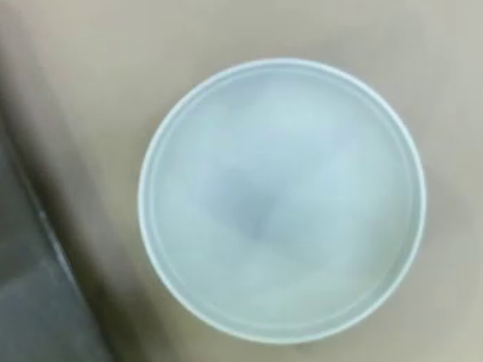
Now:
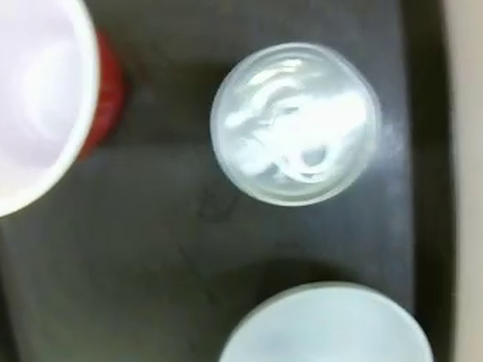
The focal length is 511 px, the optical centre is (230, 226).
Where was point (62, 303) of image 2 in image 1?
out of view
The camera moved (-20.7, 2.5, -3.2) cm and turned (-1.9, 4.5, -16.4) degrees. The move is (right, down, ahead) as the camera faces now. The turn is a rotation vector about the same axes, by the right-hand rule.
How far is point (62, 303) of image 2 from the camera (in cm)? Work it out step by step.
In image 1: out of view, so can't triangulate
Depth ≈ 29.4 cm
